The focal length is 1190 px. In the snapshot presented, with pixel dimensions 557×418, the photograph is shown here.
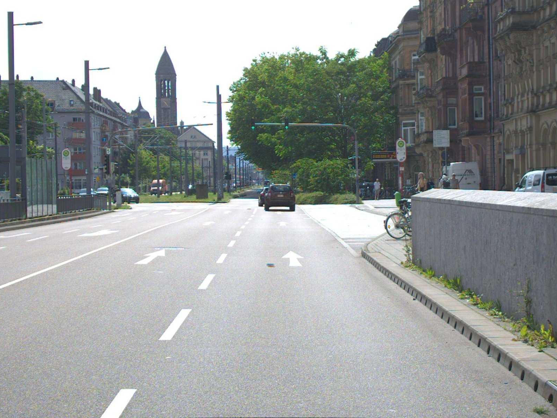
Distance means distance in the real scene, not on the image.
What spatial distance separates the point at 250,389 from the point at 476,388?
1.74 m

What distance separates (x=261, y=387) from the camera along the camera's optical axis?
30.2 feet

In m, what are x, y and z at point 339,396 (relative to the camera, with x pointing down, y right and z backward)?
(1.39, 0.46, -8.92)

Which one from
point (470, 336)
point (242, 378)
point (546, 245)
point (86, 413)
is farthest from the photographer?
point (470, 336)

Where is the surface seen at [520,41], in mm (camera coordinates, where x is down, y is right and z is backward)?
(-8619, 12538, -61880)

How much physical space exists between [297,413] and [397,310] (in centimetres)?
696

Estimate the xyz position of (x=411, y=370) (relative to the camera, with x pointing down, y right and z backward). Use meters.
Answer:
(1.38, 1.14, -10.27)

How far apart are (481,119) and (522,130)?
241 inches

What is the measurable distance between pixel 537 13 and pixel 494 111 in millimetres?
13533

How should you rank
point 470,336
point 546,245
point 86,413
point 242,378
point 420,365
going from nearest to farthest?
point 86,413
point 242,378
point 420,365
point 546,245
point 470,336

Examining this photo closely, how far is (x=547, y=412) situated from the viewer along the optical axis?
8.17 meters

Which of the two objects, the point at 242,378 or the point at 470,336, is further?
the point at 470,336

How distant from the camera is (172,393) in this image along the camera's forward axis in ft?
29.3

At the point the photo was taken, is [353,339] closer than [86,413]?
No

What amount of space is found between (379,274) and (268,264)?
3269 mm

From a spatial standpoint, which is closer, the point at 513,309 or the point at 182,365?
the point at 182,365

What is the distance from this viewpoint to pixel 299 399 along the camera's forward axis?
875 centimetres

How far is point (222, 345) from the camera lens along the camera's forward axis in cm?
1156

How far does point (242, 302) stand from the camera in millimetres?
15876

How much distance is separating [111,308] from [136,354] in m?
4.08

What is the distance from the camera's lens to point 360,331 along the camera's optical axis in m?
12.9

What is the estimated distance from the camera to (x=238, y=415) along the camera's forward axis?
26.4 ft

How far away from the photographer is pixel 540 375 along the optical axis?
9.16m
